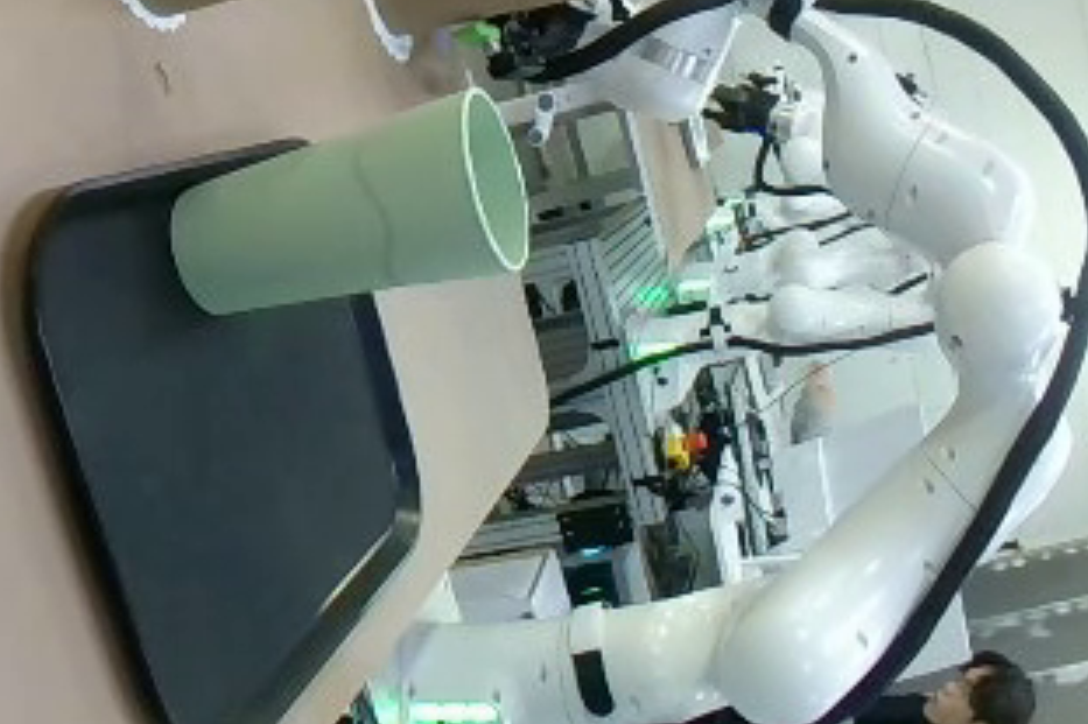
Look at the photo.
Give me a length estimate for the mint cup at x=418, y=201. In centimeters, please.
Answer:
approx. 17.0 centimeters
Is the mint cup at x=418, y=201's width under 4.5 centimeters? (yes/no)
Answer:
no
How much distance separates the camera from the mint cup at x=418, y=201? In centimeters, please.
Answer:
approx. 54.8 centimeters
